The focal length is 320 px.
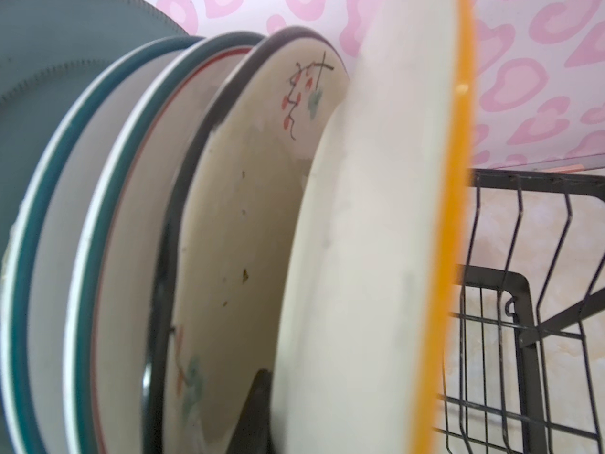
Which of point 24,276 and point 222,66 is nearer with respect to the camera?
point 24,276

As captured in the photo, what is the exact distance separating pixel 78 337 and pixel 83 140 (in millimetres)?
48

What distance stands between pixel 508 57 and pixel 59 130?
0.43 metres

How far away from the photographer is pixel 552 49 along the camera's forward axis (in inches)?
13.44

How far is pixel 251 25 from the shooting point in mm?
330

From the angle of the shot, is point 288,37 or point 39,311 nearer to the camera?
point 39,311

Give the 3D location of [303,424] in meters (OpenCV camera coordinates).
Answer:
(0.000, 0.037, 0.068)

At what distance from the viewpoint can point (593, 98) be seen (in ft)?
1.29

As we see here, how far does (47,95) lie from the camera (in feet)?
0.41

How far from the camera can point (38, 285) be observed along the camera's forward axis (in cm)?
7.6

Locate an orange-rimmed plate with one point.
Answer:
[364, 215]

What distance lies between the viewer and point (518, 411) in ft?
1.09

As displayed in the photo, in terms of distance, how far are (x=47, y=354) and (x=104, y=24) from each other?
129 mm

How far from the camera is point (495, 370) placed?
35.4cm

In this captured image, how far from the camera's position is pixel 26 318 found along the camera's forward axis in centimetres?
7.5

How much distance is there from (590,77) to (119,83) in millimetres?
494

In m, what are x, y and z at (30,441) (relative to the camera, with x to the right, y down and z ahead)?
(-0.065, 0.047, 0.079)

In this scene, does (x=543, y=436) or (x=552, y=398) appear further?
(x=552, y=398)
